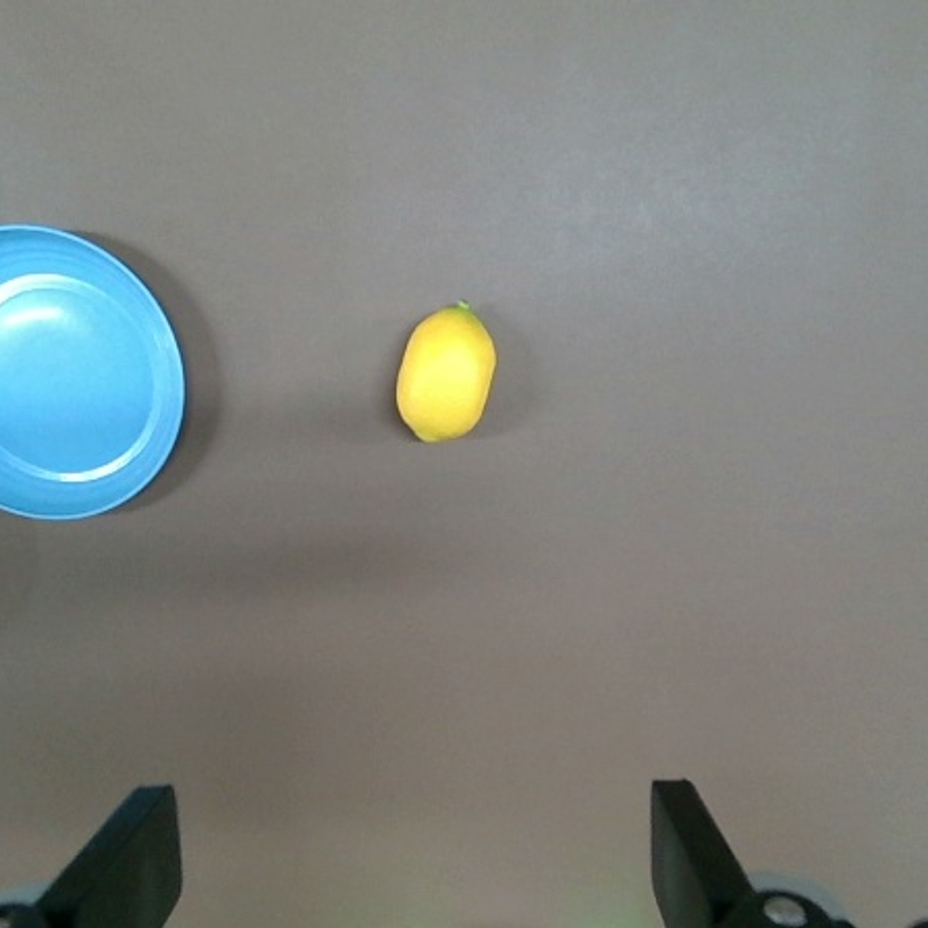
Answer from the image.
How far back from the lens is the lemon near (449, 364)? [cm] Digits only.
50.0

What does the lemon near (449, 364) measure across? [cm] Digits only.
5.7

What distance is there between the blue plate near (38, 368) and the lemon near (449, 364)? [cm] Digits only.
29.3

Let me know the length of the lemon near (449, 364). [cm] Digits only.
9.4

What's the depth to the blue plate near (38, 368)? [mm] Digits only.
555

